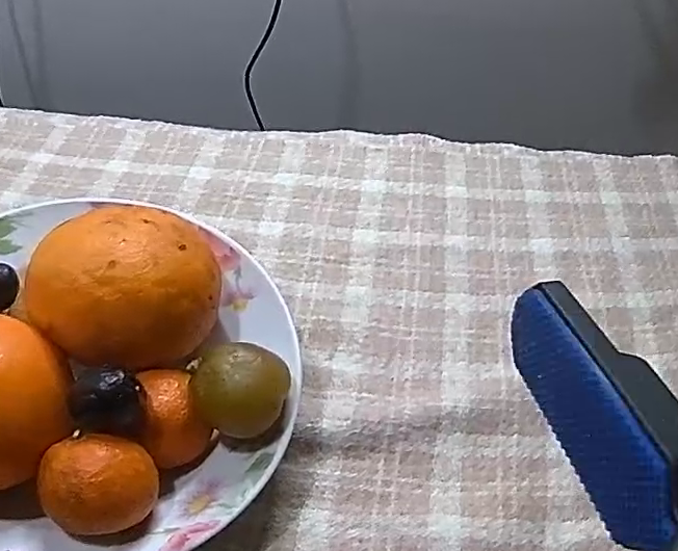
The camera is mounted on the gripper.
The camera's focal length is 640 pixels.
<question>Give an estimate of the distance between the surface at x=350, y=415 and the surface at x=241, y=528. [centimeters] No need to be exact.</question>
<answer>About 6cm, straight-line.</answer>
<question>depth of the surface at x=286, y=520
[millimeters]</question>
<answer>Around 225mm.</answer>
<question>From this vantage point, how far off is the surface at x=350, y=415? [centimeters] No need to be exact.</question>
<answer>Approximately 26cm.</answer>
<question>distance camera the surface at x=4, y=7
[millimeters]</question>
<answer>I'd estimate 484mm.</answer>
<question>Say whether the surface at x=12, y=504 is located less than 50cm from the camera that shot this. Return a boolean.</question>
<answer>True</answer>
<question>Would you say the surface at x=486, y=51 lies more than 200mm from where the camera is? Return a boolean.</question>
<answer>True</answer>
